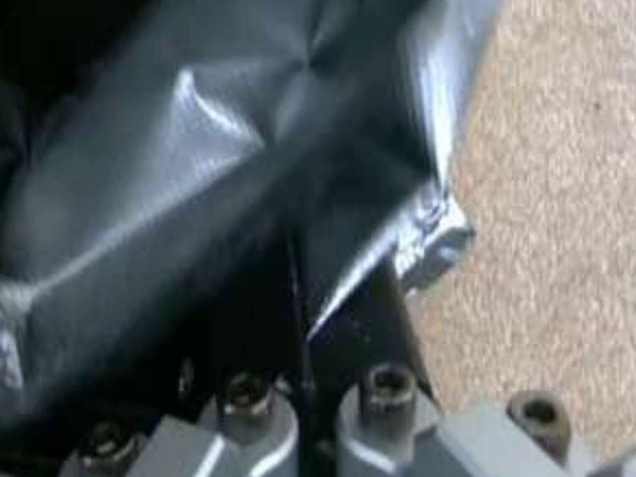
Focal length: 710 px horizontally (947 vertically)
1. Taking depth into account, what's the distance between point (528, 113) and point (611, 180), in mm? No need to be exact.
My estimate is 51 mm.
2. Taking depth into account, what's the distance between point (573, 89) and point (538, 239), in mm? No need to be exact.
My estimate is 74 mm.
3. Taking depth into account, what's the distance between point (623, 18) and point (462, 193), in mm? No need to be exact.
My estimate is 136 mm.
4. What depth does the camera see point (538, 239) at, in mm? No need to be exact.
Roughly 394 mm.
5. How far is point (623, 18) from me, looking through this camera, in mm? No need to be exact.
The camera is 436 mm from point (623, 18).
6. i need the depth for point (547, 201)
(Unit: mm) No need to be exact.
400 mm or so.
